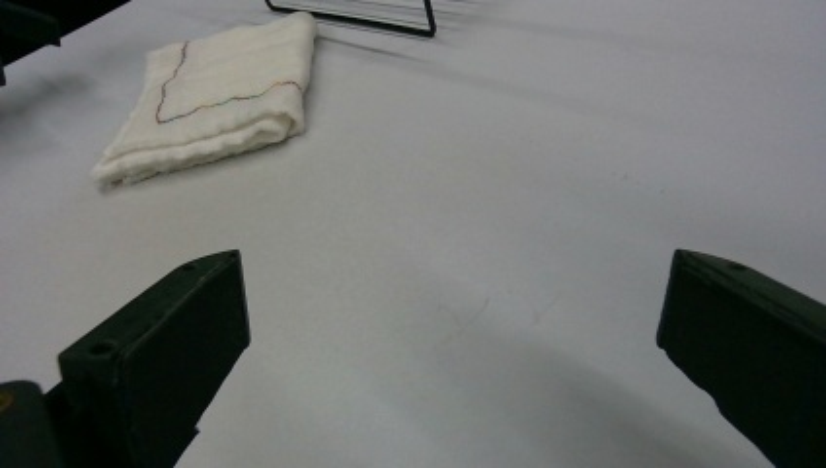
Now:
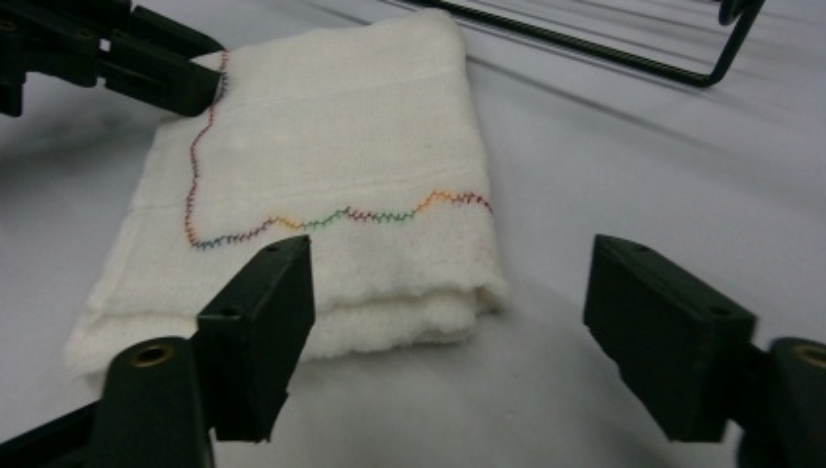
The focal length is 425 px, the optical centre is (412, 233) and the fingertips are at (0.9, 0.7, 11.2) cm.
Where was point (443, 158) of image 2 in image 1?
[282, 71]
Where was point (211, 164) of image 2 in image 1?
[172, 90]
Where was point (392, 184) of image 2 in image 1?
[257, 84]
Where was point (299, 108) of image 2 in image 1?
[220, 61]
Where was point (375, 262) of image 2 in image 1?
[242, 112]
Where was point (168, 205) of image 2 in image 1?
[148, 111]
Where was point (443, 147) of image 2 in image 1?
[284, 67]
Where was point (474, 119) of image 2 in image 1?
[306, 57]
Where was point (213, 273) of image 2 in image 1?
[168, 132]
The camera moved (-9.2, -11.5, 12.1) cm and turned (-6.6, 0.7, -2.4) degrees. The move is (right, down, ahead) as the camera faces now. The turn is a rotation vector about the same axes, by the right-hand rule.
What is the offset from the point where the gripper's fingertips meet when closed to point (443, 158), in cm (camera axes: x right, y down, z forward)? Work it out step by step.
In image 1: (282, 71)
Lens distortion: small
With the camera's turn undone = (282, 71) rotated by (6.6, -0.7, 2.4) degrees = (277, 5)
Parallax in x = 277 − 443 = -166 px
Pixels from centre = 277 − 412 = -135 px
Depth = (focal length × move right − pixels from centre × move ahead) ÷ parallax = (425 × (-9.2) − (-135) × 12.1) ÷ (-166) = (-3910 − (-1633.5)) ÷ (-166) = -2276.5 ÷ (-166) = 13.7 cm
Right of the camera = (x − centre x) × depth ÷ focal length = (443 − 412) × 13.7 ÷ 425 = 1.0 cm
Down from the camera = (y − centre y) × depth ÷ focal length = (158 − 233) × 13.7 ÷ 425 = -2.4 cm
From the fingertips = (right, down, depth) − fingertips = (1.0, -2.4, 13.7) − (0.9, 0.7, 11.2) = (0.1, -3.1, 2.5) cm
If I closed now, would that point be between the fingertips? no
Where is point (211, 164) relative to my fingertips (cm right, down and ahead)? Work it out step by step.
In image 1: (172, 90)
Lens distortion: small
With the camera's turn undone = (172, 90) rotated by (6.6, -0.7, 2.4) degrees = (161, 21)
Parallax in y = 21 − 164 = -143 px
Pixels from centre = 21 − 233 = -212 px
Depth = (focal length × move down − pixels from centre × move ahead) ÷ parallax = (425 × (-11.5) − (-212) × 12.1) ÷ (-143) = (-4887.5 − (-2565.2)) ÷ (-143) = -2322.3 ÷ (-143) = 16.2 cm
Right of the camera = (x − centre x) × depth ÷ focal length = (211 − 412) × 16.2 ÷ 425 = -7.7 cm
Down from the camera = (y − centre y) × depth ÷ focal length = (164 − 233) × 16.2 ÷ 425 = -2.6 cm
From the fingertips = (right, down, depth) − fingertips = (-7.7, -2.6, 16.2) − (0.9, 0.7, 11.2) = (-8.6, -3.3, 5.0) cm
If I closed now, would that point be between the fingertips? no
